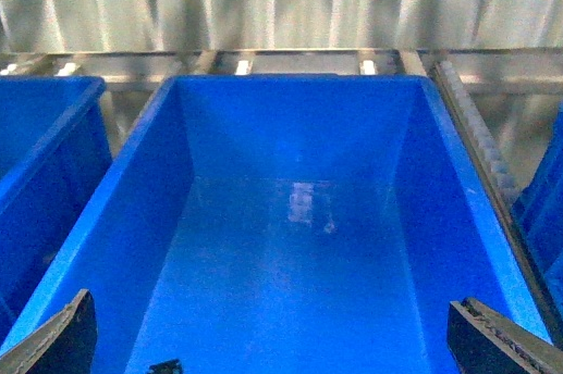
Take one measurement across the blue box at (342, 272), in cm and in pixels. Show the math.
Actual size ~ 35.9 cm
Opposite edges: (47, 272), (520, 273)
Size in pixels = sqrt((520 - 47)**2 + (273 - 272)**2) = 473 px
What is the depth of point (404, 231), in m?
0.598
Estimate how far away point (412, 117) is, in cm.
62.0
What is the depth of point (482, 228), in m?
0.359
